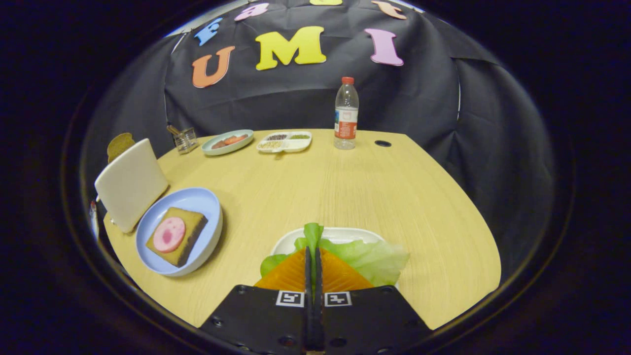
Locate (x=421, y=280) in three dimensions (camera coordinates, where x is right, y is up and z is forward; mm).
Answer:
(124, -141, 122)

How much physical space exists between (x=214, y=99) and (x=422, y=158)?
105.2 cm

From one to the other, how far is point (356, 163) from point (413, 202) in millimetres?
182

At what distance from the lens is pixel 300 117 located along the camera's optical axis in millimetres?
728

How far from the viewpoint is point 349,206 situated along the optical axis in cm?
25.3

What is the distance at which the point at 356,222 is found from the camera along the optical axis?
0.223 meters

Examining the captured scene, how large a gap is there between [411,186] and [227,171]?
0.451m

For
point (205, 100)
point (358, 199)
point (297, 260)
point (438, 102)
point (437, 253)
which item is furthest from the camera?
point (205, 100)

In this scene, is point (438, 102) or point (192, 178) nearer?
point (192, 178)

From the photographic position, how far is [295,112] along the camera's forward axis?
71.1cm

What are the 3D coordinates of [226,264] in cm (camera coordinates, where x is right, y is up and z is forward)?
(-12.6, -13.0, 15.6)

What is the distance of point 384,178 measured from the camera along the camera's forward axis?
0.319 m

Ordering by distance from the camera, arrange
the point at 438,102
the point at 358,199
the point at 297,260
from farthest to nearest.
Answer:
the point at 438,102 > the point at 358,199 > the point at 297,260

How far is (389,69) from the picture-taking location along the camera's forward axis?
1.711ft

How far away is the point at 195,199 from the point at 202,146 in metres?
0.347

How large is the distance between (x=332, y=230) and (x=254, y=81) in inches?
33.28

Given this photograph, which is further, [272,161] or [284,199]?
[272,161]

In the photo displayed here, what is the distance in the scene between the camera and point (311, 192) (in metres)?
0.292

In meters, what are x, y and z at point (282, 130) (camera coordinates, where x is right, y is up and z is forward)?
(-0.168, 0.254, 0.660)

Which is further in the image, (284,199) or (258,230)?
(284,199)

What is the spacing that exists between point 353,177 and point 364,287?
0.271 metres

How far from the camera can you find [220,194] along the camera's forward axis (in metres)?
0.294

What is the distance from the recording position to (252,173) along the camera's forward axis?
1.191ft
